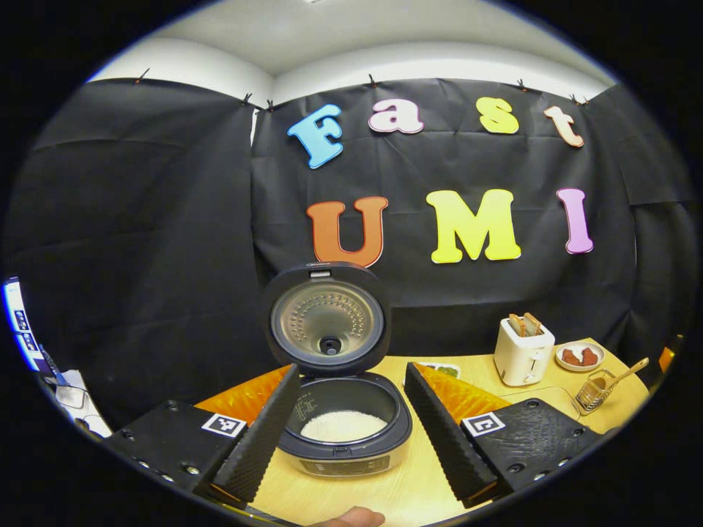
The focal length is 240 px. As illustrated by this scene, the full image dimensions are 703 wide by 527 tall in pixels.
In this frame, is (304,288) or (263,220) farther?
(263,220)

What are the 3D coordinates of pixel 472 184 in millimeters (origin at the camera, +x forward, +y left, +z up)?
(737, -446, 335)

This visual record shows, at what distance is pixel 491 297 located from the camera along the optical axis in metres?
0.719

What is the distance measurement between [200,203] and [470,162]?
3.413ft

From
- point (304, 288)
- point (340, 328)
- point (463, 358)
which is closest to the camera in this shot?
point (304, 288)

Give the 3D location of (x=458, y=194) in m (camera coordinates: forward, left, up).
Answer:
(0.756, -0.387, 0.290)

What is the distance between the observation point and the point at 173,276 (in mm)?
633

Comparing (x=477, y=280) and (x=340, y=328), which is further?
(x=477, y=280)

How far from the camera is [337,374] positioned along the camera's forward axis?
39.5cm

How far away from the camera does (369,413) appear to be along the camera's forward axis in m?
0.373

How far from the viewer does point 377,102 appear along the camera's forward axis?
0.801 m

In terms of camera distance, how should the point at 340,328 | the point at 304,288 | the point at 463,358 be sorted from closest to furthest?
the point at 304,288
the point at 340,328
the point at 463,358

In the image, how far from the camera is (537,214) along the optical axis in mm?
651

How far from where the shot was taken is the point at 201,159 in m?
0.703

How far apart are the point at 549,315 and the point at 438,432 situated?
0.938 m

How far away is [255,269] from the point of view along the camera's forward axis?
924 millimetres

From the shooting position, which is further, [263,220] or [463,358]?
[263,220]

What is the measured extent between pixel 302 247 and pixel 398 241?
0.370 meters

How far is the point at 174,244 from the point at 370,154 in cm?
82.7

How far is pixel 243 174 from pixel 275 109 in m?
0.497

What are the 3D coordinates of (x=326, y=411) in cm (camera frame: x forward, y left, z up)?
(38.4, 5.4, -34.2)

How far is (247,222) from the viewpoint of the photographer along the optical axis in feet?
2.939

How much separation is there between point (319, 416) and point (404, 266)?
2.017ft
